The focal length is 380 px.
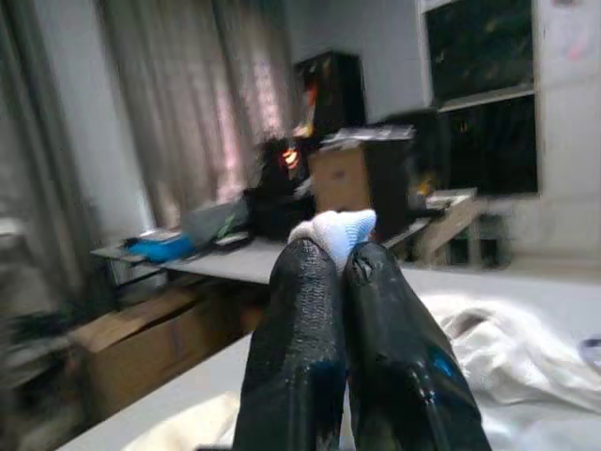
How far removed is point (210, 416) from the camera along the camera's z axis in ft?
1.29

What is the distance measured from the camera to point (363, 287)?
74 mm

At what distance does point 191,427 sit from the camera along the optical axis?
0.38m

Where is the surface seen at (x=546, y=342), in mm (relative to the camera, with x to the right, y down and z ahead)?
(348, 158, 535)

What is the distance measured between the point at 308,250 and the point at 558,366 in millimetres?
568

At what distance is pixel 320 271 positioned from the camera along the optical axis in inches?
2.96

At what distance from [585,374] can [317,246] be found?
0.57 metres

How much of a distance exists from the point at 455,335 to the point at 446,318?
0.04m

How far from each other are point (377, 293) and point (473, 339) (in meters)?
0.54

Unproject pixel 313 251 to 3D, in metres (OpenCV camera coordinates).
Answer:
(0.003, 0.005, 0.082)

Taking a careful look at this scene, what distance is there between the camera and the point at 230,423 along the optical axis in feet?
1.24

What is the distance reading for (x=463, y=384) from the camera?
0.205 ft

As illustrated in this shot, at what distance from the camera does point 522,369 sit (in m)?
0.49

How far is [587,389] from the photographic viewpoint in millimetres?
471

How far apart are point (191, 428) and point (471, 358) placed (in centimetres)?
37.1

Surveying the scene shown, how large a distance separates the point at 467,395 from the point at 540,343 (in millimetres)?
578

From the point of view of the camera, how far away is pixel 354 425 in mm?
68

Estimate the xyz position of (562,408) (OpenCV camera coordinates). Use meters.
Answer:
(0.325, 0.219, 0.468)
